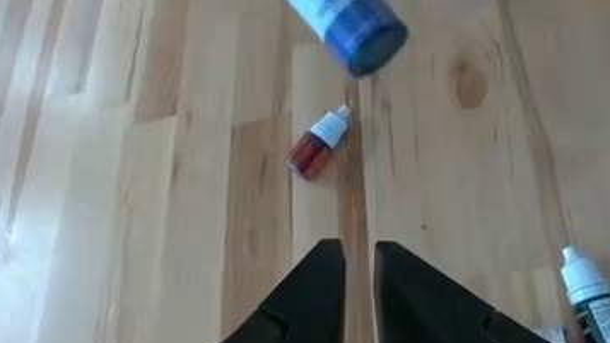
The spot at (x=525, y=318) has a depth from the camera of 24.7 cm.
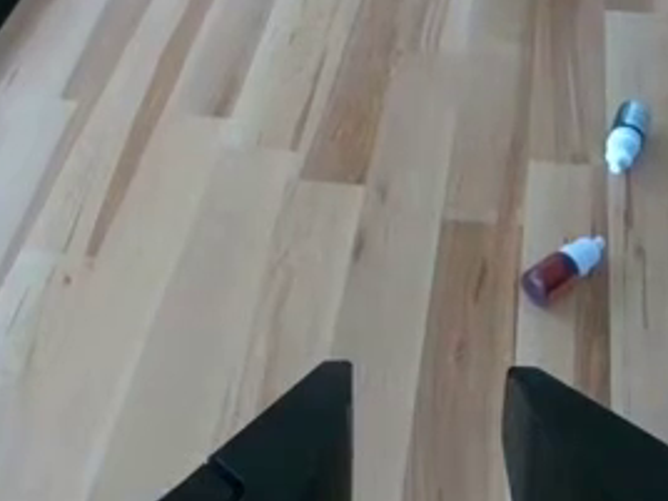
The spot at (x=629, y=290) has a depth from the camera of 39.0 cm.
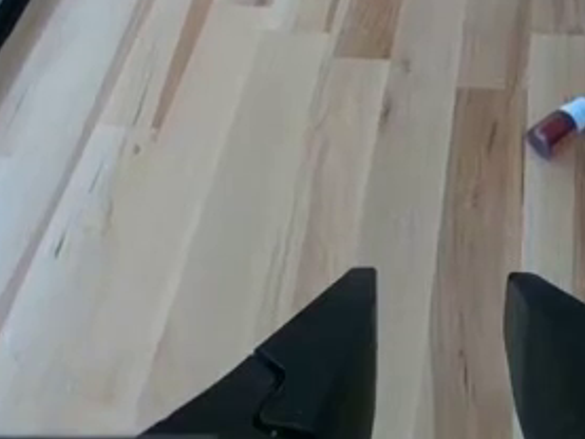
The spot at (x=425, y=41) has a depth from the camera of 42.9 cm.
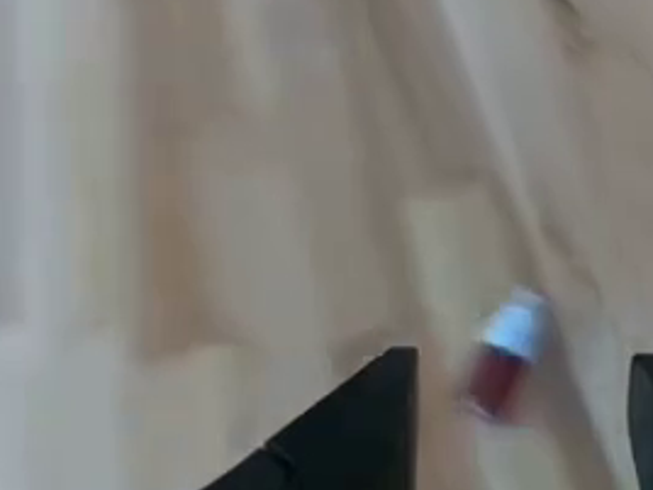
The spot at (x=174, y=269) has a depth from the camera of 35.4 cm.
